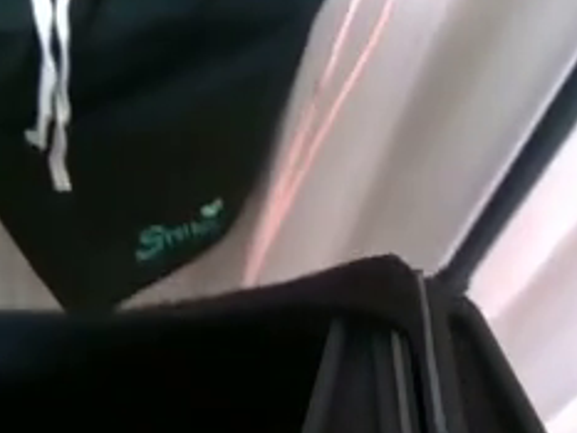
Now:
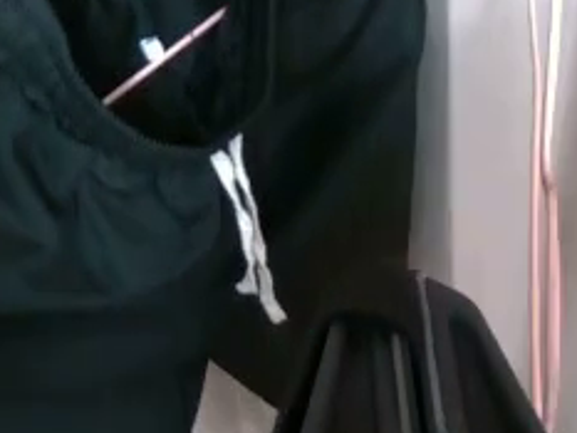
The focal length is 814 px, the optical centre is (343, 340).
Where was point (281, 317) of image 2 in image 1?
[65, 187]
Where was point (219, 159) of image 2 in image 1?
out of view
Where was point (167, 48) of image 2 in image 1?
out of view
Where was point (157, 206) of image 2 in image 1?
out of view
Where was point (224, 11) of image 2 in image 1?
out of view
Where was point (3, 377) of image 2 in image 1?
out of view
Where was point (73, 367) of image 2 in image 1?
out of view
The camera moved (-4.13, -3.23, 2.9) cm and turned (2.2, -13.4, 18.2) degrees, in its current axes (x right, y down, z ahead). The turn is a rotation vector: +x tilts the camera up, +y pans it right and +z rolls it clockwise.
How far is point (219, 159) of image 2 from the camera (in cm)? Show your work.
Same point in image 1: out of view, so can't triangulate
Estimated depth ≈ 48.4 cm
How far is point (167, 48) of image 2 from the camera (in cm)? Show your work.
Same point in image 1: out of view, so can't triangulate
Estimated depth ≈ 49.1 cm
